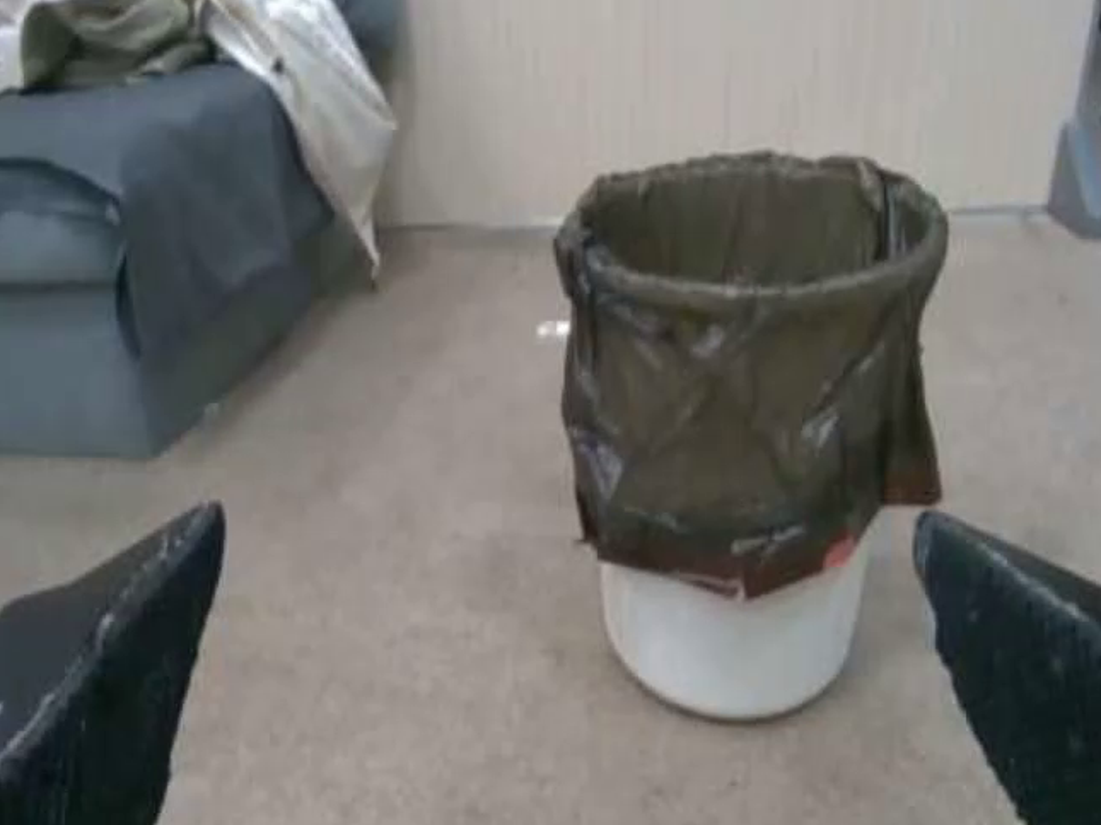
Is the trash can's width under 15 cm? No.
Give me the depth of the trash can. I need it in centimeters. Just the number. 51.3
